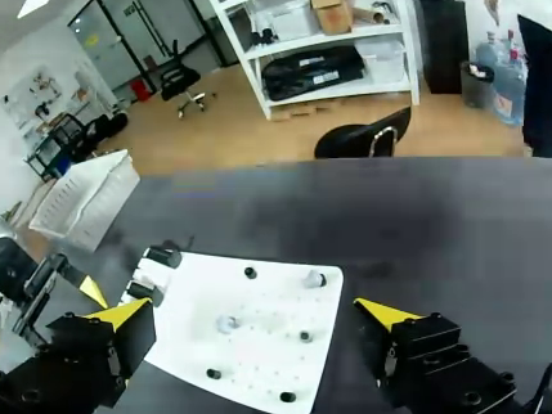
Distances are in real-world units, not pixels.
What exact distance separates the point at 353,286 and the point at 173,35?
422.6 centimetres

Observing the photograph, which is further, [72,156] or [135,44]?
[135,44]

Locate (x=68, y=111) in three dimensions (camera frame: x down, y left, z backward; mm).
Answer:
(-1545, 3250, -3196)

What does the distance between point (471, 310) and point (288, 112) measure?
199.6 cm

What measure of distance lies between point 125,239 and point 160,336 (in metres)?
0.236

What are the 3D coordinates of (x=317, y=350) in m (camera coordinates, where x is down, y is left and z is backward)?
(0.132, -0.039, -0.225)

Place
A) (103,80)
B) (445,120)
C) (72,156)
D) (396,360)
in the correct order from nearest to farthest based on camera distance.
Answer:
(396,360), (445,120), (72,156), (103,80)

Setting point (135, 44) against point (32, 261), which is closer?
point (32, 261)

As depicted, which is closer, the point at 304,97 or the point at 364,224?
the point at 364,224

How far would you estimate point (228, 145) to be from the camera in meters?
2.024

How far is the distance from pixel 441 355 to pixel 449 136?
65.11 inches

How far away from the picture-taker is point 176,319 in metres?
0.294

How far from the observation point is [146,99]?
4109 millimetres

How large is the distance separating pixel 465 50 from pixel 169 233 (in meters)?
2.027

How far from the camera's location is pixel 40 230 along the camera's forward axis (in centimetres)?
48.5

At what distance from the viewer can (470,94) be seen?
137.1cm

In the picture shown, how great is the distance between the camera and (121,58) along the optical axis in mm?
3456

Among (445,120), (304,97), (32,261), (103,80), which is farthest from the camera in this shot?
(103,80)

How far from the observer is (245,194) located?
41.3 centimetres

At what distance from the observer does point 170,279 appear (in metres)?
0.339

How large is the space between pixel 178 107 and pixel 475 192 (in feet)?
11.208

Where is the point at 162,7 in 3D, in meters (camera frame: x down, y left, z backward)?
(-2.846, 1.549, -2.830)

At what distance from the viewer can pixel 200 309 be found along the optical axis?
0.294m
